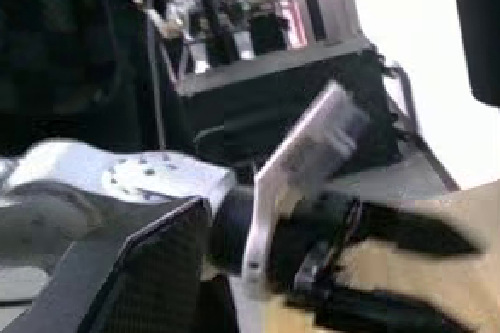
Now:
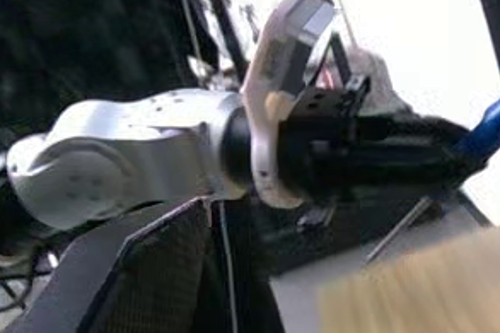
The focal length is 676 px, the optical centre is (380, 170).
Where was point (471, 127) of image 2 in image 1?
moved
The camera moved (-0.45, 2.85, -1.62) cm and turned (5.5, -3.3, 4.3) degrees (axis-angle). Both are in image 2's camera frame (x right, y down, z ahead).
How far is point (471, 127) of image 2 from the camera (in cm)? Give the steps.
Match in image 1: it moved, so can't triangulate
Depth ~ 34.0 cm
